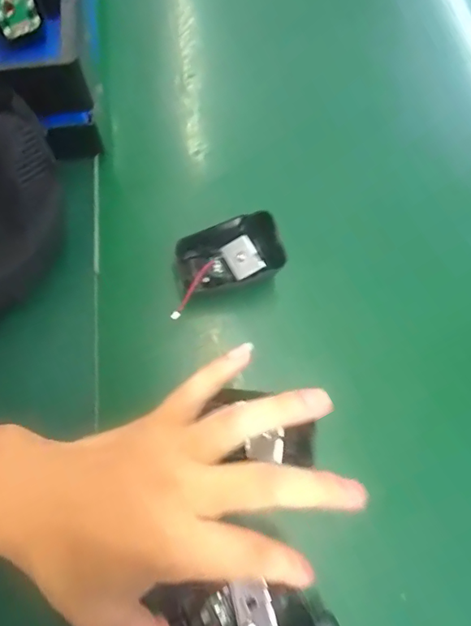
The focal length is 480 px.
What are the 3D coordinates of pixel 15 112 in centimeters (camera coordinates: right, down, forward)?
(-13.1, -12.0, 26.0)

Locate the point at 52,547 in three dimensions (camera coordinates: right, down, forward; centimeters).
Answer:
(-8.4, 10.4, 21.7)

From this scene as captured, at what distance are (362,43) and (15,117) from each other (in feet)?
2.379

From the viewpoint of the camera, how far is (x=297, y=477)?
23.5 centimetres

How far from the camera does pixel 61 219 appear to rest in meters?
0.305

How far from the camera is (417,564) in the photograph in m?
0.887

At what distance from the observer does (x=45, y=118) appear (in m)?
0.295

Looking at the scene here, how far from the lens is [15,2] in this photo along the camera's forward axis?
1.123 feet

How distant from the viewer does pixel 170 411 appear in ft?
0.835

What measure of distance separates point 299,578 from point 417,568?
2.510 feet

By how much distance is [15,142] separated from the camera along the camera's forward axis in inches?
10.67

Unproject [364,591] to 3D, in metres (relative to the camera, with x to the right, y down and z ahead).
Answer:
(0.218, 0.482, 0.916)

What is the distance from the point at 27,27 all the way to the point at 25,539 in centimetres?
36.8

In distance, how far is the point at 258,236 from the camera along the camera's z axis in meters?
0.315

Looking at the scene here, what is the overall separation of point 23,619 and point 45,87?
1.015 feet

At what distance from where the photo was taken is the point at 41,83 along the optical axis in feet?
0.879

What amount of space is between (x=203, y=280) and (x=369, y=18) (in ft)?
2.262
